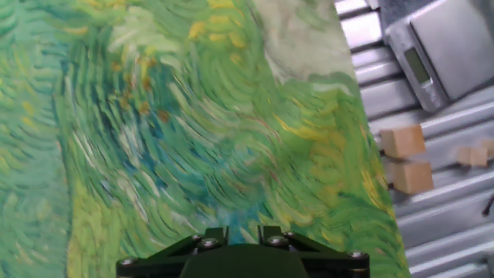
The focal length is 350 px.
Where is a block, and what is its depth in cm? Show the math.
Location: (402, 139)
Edges: (400, 127), (405, 157)
Span in the image = sqrt((405 - 400)^2 + (157 - 127)^2) = 30 px
Real span ≈ 3.1 cm
Distance from the camera = focal length * real span / span in the image = 350 * 3.1 / 30 = 36.2 cm
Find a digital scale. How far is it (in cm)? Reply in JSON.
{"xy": [440, 38], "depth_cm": 37.4}
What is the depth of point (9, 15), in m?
0.354
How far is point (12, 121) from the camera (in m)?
0.359
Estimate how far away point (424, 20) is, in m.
0.372
